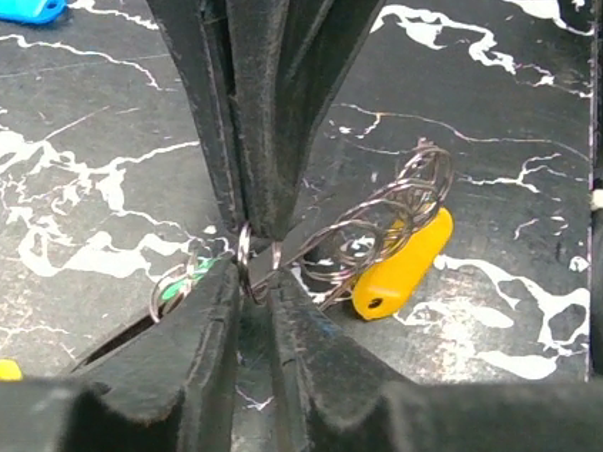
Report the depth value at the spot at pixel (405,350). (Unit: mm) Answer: Approximately 225 millimetres.
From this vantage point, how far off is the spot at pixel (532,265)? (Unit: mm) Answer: Approximately 242 millimetres.
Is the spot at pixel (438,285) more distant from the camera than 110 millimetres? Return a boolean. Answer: True
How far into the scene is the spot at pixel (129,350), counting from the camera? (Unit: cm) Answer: Approximately 9.0 centimetres.
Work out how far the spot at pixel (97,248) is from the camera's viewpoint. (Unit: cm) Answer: Approximately 23.7 centimetres.
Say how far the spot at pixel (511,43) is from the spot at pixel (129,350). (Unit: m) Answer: Approximately 0.259 metres.
